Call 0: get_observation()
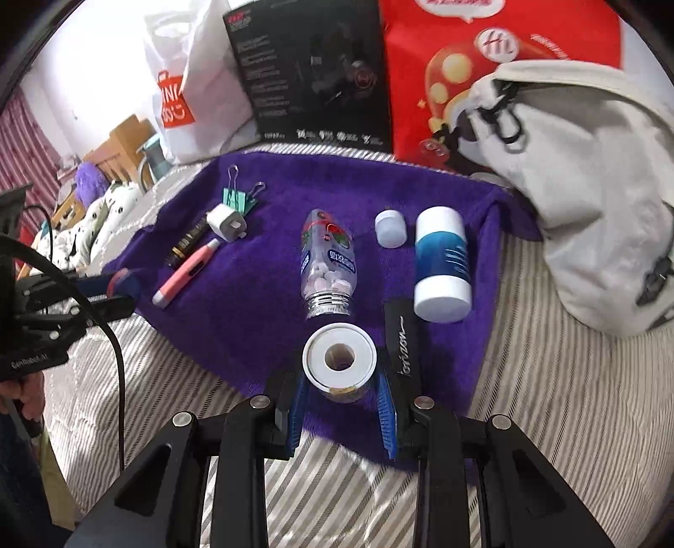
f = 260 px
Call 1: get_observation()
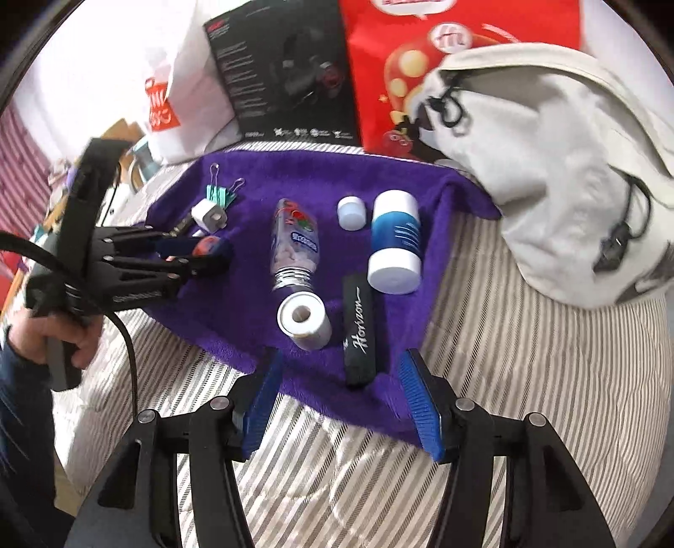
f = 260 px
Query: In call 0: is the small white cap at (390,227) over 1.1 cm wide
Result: Yes
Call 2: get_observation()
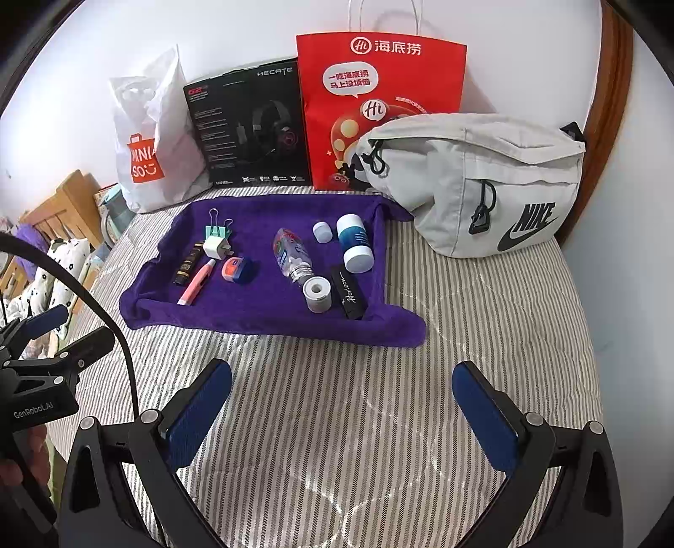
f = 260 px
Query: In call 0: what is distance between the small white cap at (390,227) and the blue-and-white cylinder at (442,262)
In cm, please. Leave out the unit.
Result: 5.5
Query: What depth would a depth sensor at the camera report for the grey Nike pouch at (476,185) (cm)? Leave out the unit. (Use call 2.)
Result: 24.6
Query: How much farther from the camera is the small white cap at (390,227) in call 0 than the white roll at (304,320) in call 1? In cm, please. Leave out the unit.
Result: 2.4
